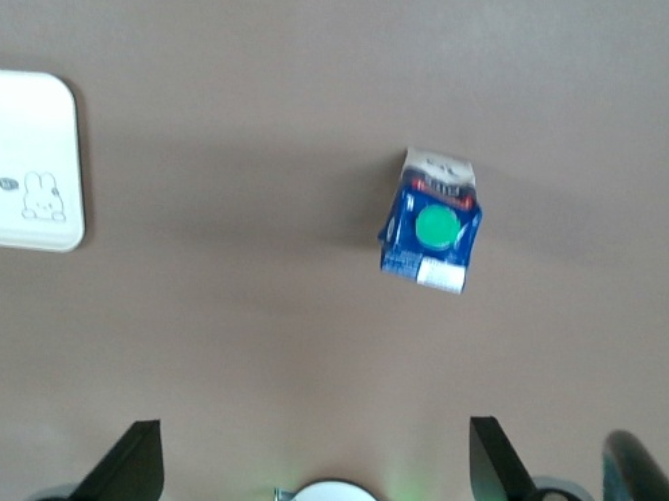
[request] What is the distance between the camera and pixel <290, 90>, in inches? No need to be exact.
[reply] 23 in
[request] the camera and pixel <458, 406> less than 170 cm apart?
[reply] yep
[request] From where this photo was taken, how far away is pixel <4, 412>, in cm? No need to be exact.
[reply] 80 cm
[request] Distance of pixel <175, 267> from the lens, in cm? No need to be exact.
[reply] 68 cm
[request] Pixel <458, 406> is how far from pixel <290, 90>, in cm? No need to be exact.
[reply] 46 cm
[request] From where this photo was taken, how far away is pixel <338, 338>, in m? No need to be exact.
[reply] 0.69 m
